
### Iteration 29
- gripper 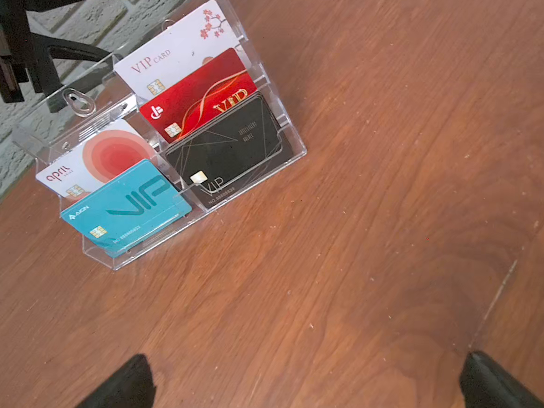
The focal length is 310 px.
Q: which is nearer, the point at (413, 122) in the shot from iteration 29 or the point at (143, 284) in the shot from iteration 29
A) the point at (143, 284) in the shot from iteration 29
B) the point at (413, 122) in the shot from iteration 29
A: B

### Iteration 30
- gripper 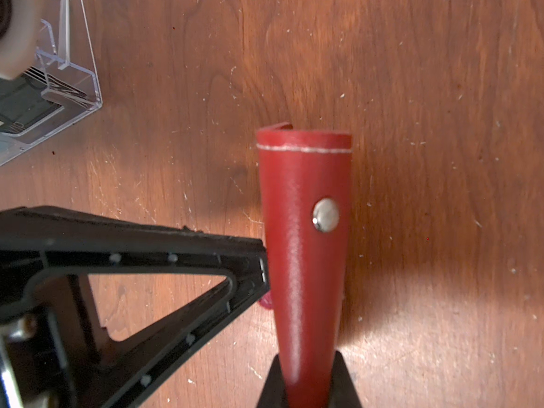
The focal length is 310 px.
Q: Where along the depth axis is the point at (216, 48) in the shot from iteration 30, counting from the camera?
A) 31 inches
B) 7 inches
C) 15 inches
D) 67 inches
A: B

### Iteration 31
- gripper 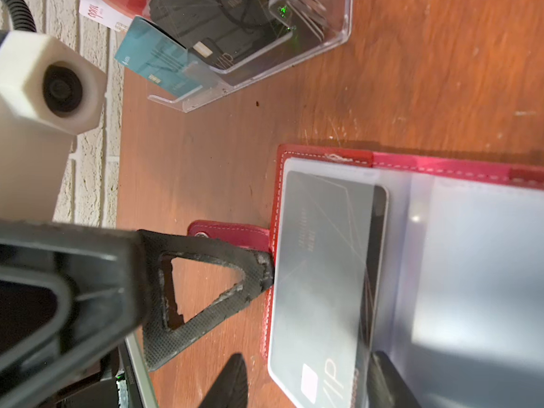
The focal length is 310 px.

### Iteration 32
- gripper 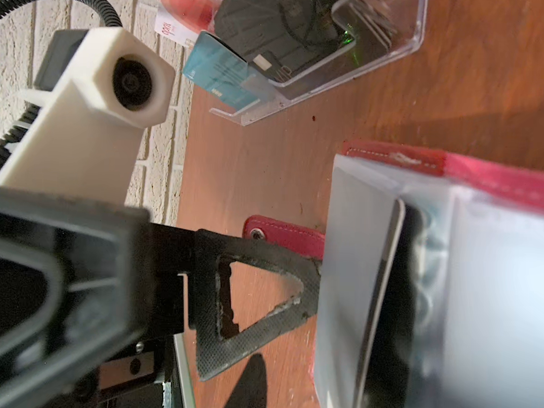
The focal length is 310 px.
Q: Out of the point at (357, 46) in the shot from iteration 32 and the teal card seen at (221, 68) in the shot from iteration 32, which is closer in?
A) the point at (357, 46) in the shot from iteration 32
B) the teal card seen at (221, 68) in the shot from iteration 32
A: A

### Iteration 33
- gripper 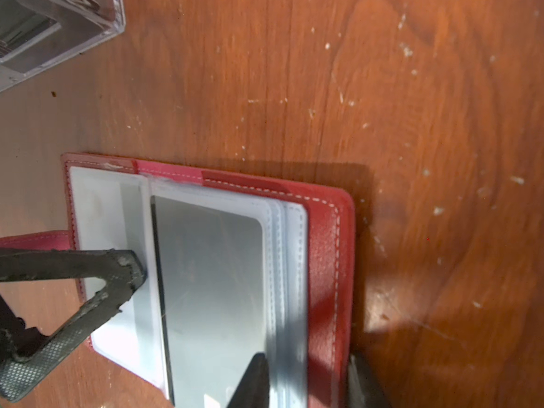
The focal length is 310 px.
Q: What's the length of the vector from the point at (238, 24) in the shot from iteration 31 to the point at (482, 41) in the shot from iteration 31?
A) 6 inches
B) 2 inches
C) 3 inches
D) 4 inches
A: D
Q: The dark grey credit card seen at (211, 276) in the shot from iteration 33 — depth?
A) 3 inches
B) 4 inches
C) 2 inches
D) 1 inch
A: B
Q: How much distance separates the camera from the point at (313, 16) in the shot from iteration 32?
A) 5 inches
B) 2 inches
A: A
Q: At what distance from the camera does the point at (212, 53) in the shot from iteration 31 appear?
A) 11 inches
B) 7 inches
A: B
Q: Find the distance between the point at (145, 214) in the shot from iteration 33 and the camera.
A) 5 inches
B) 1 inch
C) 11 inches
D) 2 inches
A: A
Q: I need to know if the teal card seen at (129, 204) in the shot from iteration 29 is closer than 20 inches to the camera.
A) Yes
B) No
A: A
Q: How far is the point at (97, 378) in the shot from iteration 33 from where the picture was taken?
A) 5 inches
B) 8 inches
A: B
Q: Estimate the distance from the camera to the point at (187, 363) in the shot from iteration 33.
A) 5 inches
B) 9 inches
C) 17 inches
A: A
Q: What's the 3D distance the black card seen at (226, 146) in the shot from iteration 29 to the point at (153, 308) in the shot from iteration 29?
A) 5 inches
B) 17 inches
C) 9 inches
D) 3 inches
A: A
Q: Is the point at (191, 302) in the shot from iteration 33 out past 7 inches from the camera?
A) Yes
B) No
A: B
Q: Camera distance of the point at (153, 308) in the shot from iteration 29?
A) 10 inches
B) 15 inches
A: A
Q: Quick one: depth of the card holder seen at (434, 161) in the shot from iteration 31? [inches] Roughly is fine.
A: 4 inches
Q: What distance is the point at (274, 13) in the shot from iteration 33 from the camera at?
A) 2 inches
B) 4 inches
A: B
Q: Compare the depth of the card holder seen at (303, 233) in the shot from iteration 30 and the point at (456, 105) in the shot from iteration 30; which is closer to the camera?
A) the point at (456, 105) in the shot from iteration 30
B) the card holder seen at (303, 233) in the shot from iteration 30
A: B
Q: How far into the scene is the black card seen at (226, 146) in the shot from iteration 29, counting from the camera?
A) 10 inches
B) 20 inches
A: A
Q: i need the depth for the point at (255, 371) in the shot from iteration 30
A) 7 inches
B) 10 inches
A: A
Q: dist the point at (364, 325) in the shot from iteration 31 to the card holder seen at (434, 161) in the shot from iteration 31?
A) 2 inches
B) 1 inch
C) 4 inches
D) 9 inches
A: A
